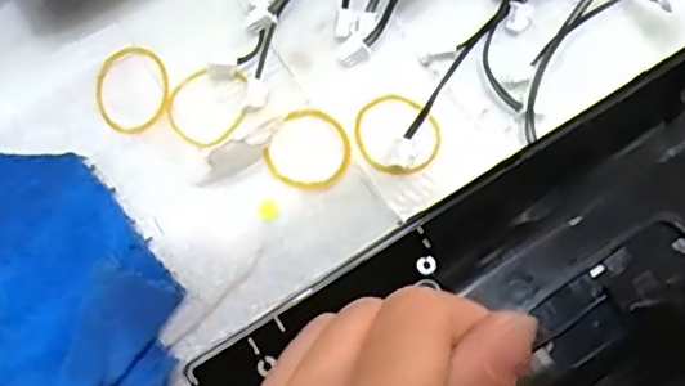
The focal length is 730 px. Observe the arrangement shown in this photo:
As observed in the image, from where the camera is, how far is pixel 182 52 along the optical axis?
0.868ft

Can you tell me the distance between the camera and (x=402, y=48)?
0.27 m

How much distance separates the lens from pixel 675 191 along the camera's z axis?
0.25 metres

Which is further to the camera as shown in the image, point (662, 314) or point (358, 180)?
point (358, 180)

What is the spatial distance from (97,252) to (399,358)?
0.392 feet

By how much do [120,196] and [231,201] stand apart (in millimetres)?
36

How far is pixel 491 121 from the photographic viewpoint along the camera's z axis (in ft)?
0.85

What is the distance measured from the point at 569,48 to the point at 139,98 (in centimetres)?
15.5

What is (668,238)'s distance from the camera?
0.24 meters

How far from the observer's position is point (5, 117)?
0.25 metres

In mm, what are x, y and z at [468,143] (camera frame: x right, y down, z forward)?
(44, -17, 255)

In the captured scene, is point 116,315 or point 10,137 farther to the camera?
point 10,137

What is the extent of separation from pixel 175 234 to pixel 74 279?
34 mm

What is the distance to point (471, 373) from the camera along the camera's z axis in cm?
15.9

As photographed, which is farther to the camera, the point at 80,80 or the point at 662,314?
the point at 80,80

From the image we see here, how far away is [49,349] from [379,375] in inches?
4.72

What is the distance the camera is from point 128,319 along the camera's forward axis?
22.2 cm

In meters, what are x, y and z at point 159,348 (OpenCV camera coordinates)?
(-0.057, 0.048, 0.228)

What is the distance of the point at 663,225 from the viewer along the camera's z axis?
0.24 meters

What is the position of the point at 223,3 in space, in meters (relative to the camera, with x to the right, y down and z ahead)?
(-0.044, -0.071, 0.272)
